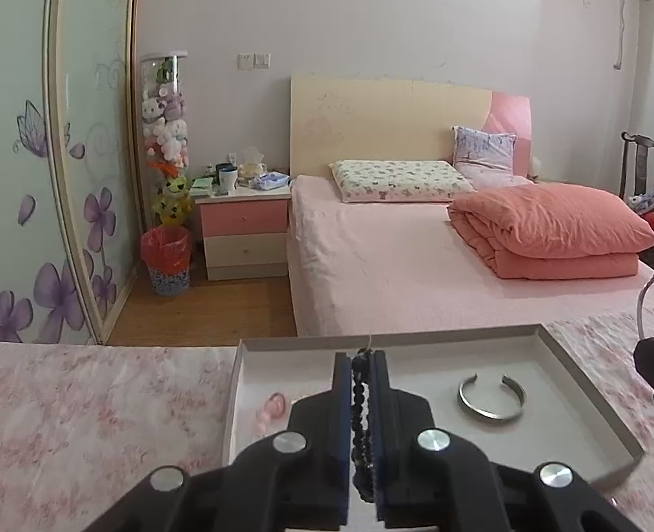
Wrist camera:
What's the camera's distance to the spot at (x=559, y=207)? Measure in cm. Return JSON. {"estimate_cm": 118.8}
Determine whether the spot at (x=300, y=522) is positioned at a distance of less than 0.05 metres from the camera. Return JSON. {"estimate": false}
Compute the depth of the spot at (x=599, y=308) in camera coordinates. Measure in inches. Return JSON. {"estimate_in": 40.9}
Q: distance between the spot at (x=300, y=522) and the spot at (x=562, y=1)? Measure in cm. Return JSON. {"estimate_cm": 306.1}
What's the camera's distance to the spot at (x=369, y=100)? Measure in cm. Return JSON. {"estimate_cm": 204.1}
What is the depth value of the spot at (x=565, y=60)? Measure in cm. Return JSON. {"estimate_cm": 210.5}
